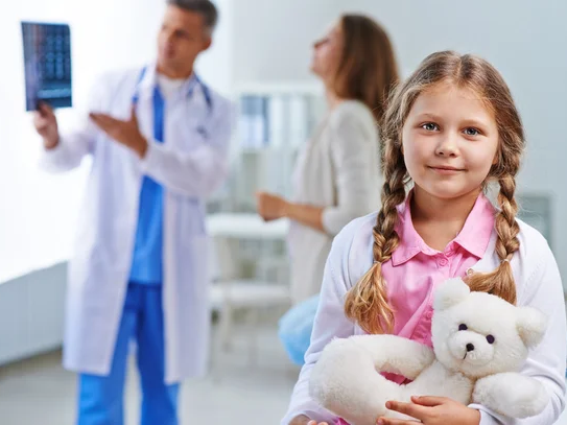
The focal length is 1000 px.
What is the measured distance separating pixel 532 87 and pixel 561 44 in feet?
0.96

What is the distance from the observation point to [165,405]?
2.66 meters

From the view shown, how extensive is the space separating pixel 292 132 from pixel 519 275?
13.0 ft

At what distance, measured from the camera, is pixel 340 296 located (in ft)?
3.75

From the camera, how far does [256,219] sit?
4644 mm

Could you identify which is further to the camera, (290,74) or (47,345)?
(290,74)

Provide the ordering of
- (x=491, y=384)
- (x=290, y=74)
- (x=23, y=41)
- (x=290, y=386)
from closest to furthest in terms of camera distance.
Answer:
(x=491, y=384)
(x=23, y=41)
(x=290, y=386)
(x=290, y=74)

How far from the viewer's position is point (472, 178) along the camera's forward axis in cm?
109

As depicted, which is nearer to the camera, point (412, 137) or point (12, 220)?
point (412, 137)

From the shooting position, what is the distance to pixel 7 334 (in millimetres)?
4055

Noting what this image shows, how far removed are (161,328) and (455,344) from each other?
67.5 inches

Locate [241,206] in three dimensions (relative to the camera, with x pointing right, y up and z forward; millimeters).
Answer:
(-218, 33, 5213)

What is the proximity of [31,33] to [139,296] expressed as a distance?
74 cm

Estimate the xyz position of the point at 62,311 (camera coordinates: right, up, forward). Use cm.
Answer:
(-97, -43, 436)

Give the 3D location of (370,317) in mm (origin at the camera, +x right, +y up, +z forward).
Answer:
(95, -115, 1092)

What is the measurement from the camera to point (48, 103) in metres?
2.41

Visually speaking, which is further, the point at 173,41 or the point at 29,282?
the point at 29,282

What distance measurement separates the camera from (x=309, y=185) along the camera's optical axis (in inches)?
97.5

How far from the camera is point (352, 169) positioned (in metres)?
2.36

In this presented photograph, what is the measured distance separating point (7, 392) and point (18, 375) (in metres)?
0.26

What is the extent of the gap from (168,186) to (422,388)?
162cm

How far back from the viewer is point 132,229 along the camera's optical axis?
2558 mm

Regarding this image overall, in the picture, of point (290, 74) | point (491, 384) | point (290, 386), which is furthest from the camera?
point (290, 74)
